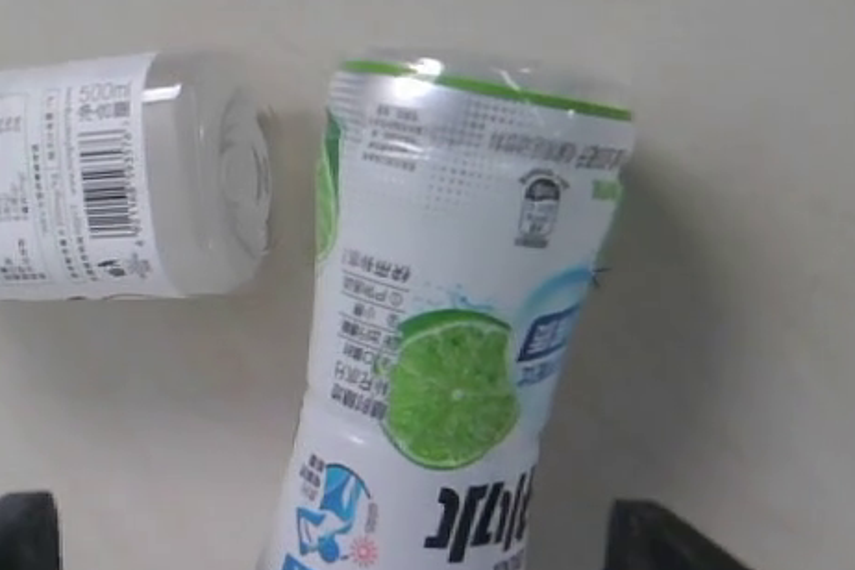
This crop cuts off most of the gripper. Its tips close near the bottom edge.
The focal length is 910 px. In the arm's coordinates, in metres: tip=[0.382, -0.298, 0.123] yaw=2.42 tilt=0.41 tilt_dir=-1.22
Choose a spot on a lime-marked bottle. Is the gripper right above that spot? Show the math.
Lime-marked bottle: at (456, 398)
Spot straight below the gripper: (473, 408)
Offset right in the image ~ -0.004 m
Offset up in the image ~ 0.002 m
Image right, in the arm's axes = (cos(yaw), sin(yaw)) = (cos(2.42), sin(2.42)) = (-0.751, 0.661)
Image up, in the arm's axes = (-sin(yaw), cos(yaw)) = (-0.661, -0.751)
Move = offset right * image right + offset up * image up = -0.004 * (-0.751, 0.661) + 0.002 * (-0.661, -0.751) = (0.002, -0.004) m
New position = tip + move = (0.382, -0.298) + (0.002, -0.004) = (0.384, -0.302) m
Distance to move = sqrt(0.002**2 + (-0.004)**2) = 0.004 m
Lined up (within 0.02 m)? 0.004 < 0.02, so yes
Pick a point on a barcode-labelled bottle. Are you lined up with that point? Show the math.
Barcode-labelled bottle: at (23, 176)
Spot straight below the gripper: (473, 408)
Offset right in the image ~ -0.111 m
Offset up in the image ~ 0.047 m
Image right, in the arm's axes = (cos(yaw), sin(yaw)) = (cos(2.42), sin(2.42)) = (-0.751, 0.661)
Image up, in the arm's axes = (-sin(yaw), cos(yaw)) = (-0.661, -0.751)
Move = offset right * image right + offset up * image up = -0.111 * (-0.751, 0.661) + 0.047 * (-0.661, -0.751) = (0.052, -0.109) m
New position = tip + move = (0.382, -0.298) + (0.052, -0.109) = (0.434, -0.407) m
Distance to move = sqrt(0.052**2 + (-0.109)**2) = 0.121 m
Lined up (within 0.02 m)? 0.121 >= 0.02, so no
